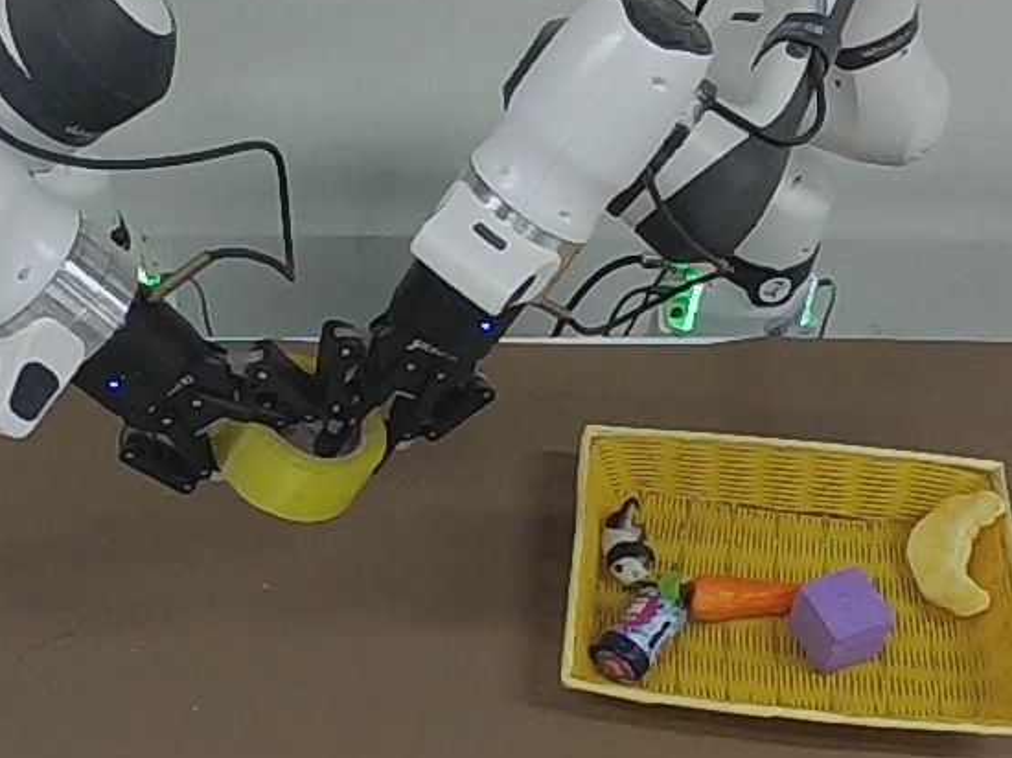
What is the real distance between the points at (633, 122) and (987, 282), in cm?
169.4
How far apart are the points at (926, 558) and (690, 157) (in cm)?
52.3
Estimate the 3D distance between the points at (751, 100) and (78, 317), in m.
0.45
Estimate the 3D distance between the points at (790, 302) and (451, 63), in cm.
66.2
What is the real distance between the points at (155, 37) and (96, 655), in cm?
56.9
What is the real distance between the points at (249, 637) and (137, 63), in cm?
54.3
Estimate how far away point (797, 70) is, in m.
0.72
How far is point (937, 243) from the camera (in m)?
1.94
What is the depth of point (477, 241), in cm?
64.0
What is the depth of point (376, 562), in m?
1.07
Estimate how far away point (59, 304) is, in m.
0.61
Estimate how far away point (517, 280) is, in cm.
64.0
